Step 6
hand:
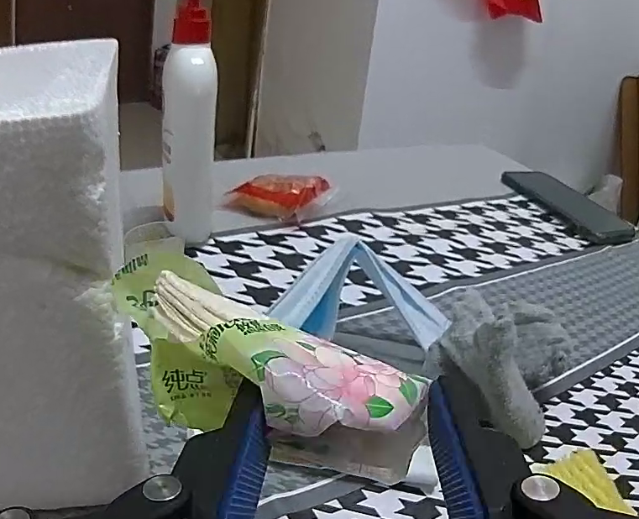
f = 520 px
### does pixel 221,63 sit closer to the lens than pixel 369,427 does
Nope

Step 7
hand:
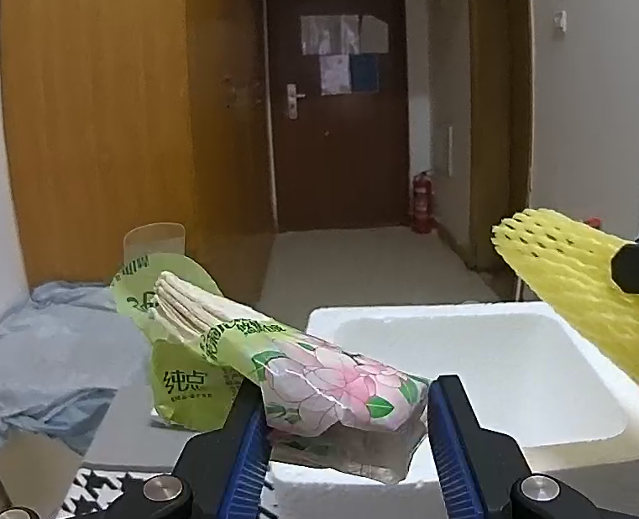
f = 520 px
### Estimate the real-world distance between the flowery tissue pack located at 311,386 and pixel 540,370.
25.5 cm

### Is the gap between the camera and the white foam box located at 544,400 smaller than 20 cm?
Nope

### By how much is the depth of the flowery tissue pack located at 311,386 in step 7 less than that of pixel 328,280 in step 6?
14.8 cm

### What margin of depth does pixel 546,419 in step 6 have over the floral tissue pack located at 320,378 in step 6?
14.9 cm

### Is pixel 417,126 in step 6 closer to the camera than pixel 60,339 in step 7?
Nope

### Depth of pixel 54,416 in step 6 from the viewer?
15.5 cm

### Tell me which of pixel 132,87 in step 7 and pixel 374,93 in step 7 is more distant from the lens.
Pixel 374,93 in step 7

